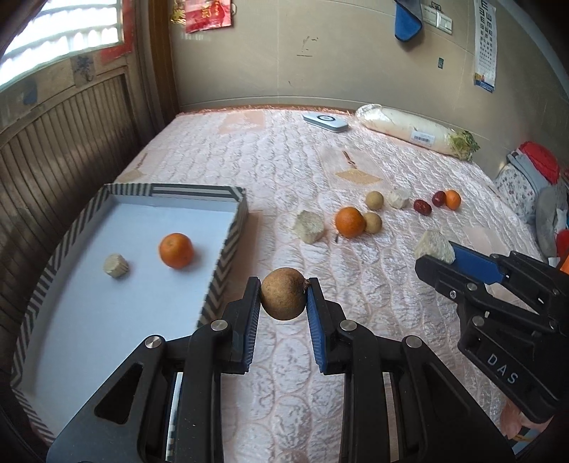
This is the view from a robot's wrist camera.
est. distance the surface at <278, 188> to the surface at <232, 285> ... 14.6cm
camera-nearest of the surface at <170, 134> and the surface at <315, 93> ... the surface at <170, 134>
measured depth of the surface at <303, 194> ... 27.6cm
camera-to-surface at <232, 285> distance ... 18.9cm
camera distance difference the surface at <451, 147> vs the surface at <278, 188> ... 9.1cm
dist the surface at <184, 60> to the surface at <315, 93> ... 49.4cm
